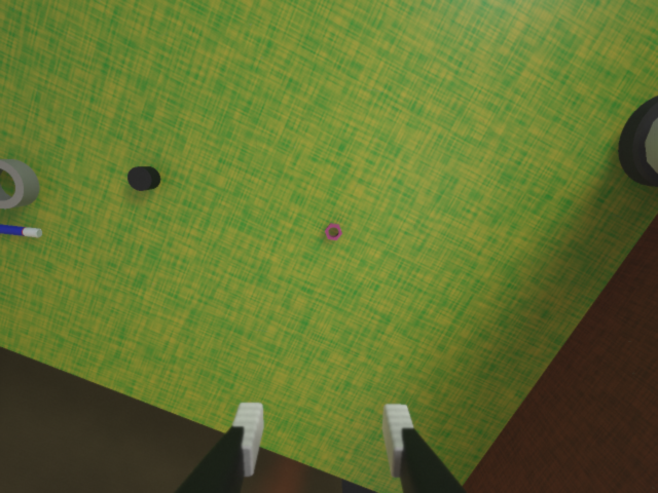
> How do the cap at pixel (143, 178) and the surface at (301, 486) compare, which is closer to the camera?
the cap at pixel (143, 178)
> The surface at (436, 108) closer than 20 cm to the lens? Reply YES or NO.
NO
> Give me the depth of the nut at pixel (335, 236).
~36.4 cm
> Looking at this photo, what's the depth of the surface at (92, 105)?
~33.9 cm
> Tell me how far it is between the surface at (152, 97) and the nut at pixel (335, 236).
~22.4 cm
